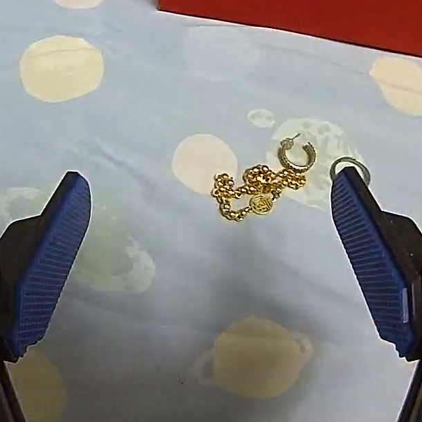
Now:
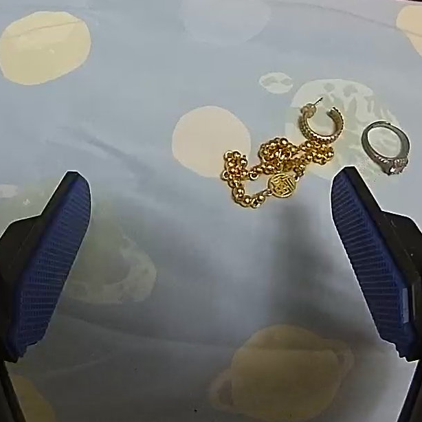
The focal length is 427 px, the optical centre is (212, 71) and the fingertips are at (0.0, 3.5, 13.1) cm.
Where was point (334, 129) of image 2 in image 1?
[307, 161]
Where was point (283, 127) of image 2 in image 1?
[265, 156]
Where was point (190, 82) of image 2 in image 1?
[189, 111]
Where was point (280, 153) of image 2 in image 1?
[261, 177]
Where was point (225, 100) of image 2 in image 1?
[218, 130]
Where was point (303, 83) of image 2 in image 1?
[284, 120]
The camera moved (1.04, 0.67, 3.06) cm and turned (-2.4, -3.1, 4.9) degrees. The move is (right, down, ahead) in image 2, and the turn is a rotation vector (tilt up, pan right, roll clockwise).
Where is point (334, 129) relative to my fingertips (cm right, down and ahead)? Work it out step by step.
Match in image 1: (307, 161)
Lens distortion: small
With the camera's turn undone = (307, 161) rotated by (2.4, 3.1, -4.9) degrees = (337, 134)
Disparity in y = 134 - 129 = 5 px, too small to triangulate
Depth ≈ 16.4 cm
Right of the camera = (x - centre x) × depth / focal length = (334 - 212) × 16.4 / 427 = 4.7 cm
Down from the camera = (y - centre y) × depth / focal length = (129 - 71) × 16.4 / 427 = 2.2 cm
From the fingertips = (right, down, depth) - fingertips = (4.7, 2.2, 16.4) - (0.0, 3.5, 13.1) = (4.7, -1.3, 3.3) cm
Between the fingers? no
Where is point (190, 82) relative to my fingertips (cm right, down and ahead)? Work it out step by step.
Match in image 1: (189, 111)
Lens distortion: small
With the camera's turn undone = (189, 111) rotated by (2.4, 3.1, -4.9) degrees = (215, 94)
Disparity in x = 215 - 190 = 25 px
Pixels from centre = 215 - 212 = 3 px
Depth = (focal length × move right - pixels from centre × move ahead) / disparity = (427 × 1.04 - 3 × 3.06) / 25 = (444.08 - 9.18) / 25 = 434.9 / 25 = 17.4 cm
Right of the camera = (x - centre x) × depth / focal length = (190 - 212) × 17.4 / 427 = -0.9 cm
Down from the camera = (y - centre y) × depth / focal length = (82 - 71) × 17.4 / 427 = 0.4 cm
From the fingertips = (right, down, depth) - fingertips = (-0.9, 0.4, 17.4) - (0.0, 3.5, 13.1) = (-0.9, -3.1, 4.3) cm
Between the fingers? no
